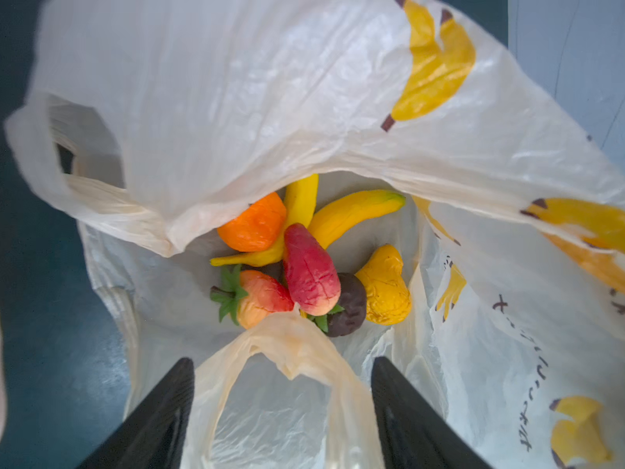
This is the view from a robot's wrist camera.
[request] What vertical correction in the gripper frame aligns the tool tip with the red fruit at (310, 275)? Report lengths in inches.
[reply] down: 1.2 inches
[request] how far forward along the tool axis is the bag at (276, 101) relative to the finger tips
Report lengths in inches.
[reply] 1.7 inches
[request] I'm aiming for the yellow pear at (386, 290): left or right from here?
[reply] right
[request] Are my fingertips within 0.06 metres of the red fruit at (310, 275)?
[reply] no
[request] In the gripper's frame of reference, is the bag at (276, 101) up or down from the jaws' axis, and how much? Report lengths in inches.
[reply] up: 3.3 inches
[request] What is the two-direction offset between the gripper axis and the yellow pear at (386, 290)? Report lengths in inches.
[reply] right: 4.3 inches, down: 3.4 inches
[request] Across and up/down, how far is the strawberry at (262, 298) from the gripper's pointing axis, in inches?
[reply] left: 0.6 inches, down: 2.0 inches
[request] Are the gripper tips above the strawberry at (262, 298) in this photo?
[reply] no
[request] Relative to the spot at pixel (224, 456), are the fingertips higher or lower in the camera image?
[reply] higher
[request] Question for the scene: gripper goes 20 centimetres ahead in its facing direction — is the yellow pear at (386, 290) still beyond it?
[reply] no
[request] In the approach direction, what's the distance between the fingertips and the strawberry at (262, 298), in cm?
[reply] 10.2 centimetres
